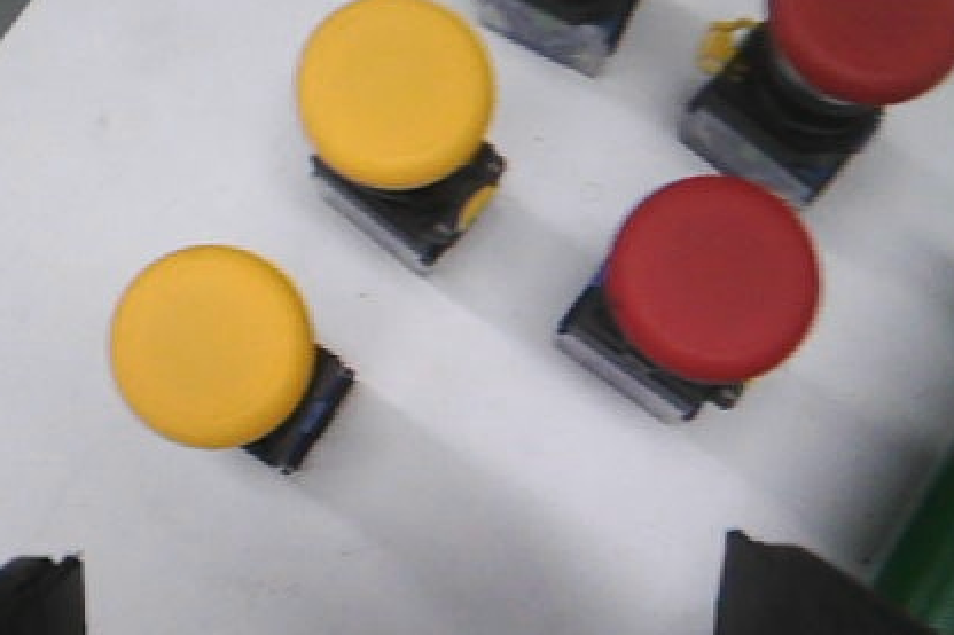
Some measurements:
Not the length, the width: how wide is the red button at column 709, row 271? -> Around 3.7 centimeters, I'd say.
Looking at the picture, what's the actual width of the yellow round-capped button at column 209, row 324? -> Something like 3.8 centimeters.
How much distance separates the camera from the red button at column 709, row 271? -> I'd say 20.3 centimeters.
